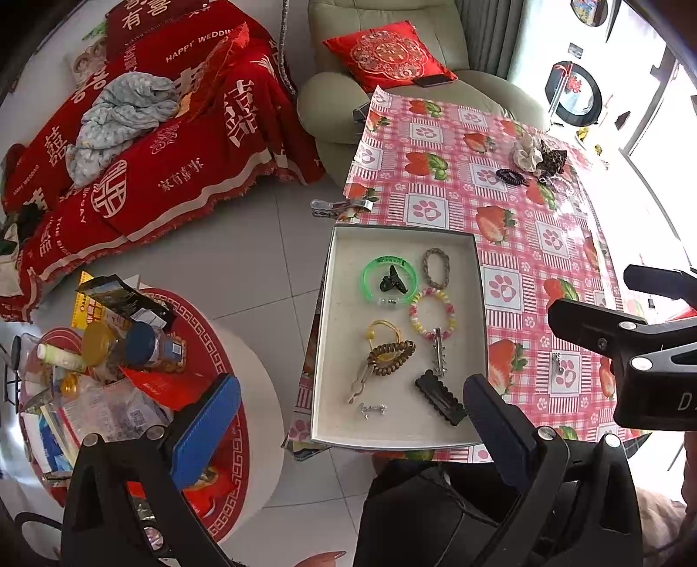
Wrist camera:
Locate the black scalloped snap clip with one point.
[441, 404]
Check whether the camera can see a shallow white rectangular tray. Answer yes or no.
Yes.
Which of the two, the surface at [304, 225] or the silver toothed hair clip near [438, 350], is further from the camera?
The surface at [304, 225].
Depth check: which is nearer the camera, the surface at [245, 93] or the surface at [546, 393]?
The surface at [546, 393].
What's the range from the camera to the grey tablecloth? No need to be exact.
No grey tablecloth visible.
Find a small silver clasp. Give the pixel, then the depth in metres.
[372, 409], 0.31 m
